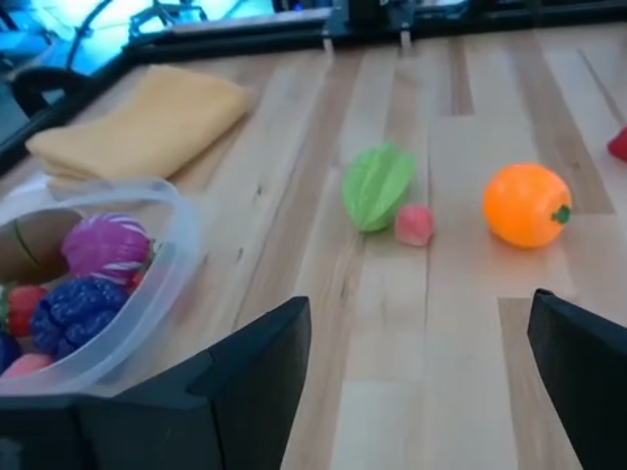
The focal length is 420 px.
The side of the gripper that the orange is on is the right.
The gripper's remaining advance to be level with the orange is 16.3 cm.
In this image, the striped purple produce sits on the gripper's left.
